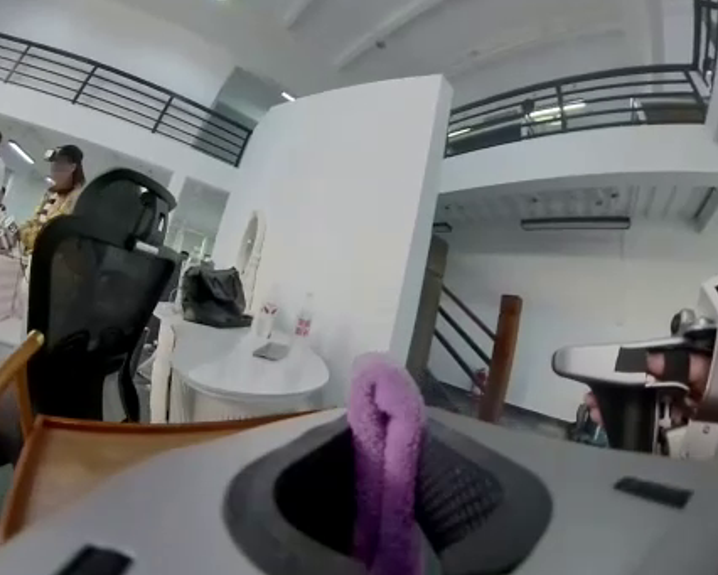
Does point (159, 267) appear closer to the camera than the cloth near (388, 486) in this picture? No
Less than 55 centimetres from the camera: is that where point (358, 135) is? No
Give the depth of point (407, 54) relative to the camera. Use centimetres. 379.2 centimetres
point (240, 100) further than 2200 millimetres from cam Yes
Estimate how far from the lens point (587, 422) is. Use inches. 73.4 inches
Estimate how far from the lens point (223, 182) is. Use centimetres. 371.2 centimetres
